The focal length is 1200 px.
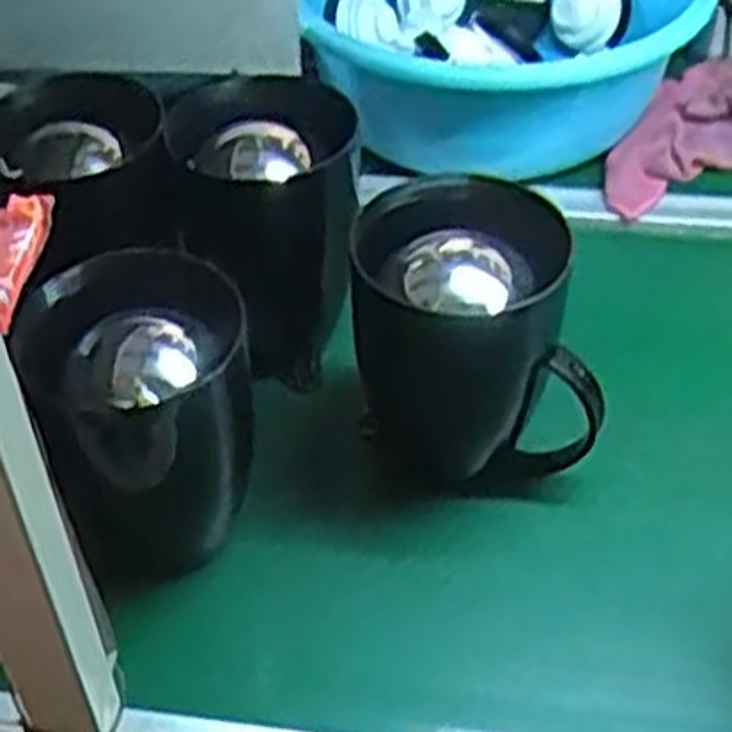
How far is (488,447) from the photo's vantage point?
74.8 centimetres

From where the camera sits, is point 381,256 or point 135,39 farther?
point 135,39

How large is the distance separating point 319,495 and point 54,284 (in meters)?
0.231

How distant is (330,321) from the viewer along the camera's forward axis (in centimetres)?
81.7

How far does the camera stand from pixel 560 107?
84.8 centimetres

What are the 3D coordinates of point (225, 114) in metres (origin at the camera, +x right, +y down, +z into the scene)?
(-0.081, -0.145, 0.704)

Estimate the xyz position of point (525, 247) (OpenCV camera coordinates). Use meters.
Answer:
(0.089, -0.066, 0.686)

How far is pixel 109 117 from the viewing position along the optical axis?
2.405ft

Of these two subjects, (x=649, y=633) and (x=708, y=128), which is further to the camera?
(x=708, y=128)

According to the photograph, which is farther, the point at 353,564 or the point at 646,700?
the point at 353,564

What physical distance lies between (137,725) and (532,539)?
26.7 centimetres

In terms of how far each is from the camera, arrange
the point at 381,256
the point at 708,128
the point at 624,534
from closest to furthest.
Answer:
the point at 381,256 < the point at 624,534 < the point at 708,128

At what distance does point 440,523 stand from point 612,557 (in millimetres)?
108

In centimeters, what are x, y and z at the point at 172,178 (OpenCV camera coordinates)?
(-11.1, -10.7, 69.1)

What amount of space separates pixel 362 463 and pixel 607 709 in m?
0.218

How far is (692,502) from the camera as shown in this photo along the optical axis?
2.463 feet

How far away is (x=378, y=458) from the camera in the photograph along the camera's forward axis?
78.5 cm

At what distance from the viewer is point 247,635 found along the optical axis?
0.716m

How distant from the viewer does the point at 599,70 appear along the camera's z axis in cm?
84.1

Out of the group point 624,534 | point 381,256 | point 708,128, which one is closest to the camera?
point 381,256

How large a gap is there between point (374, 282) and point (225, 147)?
127 millimetres

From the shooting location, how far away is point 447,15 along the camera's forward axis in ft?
3.074

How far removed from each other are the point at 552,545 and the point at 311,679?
17.2 cm
